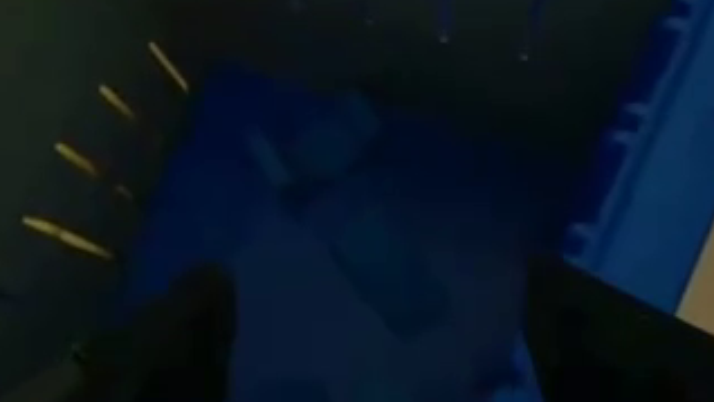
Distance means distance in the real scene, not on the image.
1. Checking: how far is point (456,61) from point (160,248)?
17.8 centimeters
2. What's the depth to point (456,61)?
29.9 centimeters
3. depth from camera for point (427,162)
36.2 centimeters
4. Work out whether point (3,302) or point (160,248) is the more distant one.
point (160,248)
